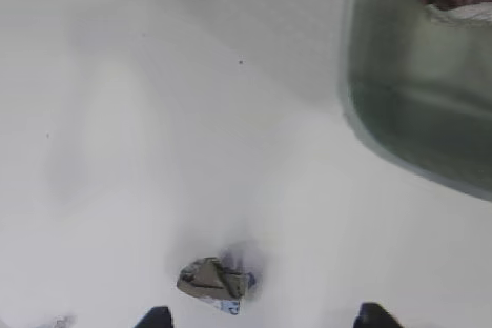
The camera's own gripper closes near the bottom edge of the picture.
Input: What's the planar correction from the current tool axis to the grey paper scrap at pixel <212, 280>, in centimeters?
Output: left 2.1 centimeters; down 6.2 centimeters
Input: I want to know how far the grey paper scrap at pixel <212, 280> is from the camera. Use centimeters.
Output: 25.3 centimeters
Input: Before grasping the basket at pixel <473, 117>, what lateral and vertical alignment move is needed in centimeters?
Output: right 11.1 centimeters; up 0.8 centimeters
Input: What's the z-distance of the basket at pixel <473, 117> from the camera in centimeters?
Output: 26.3 centimeters
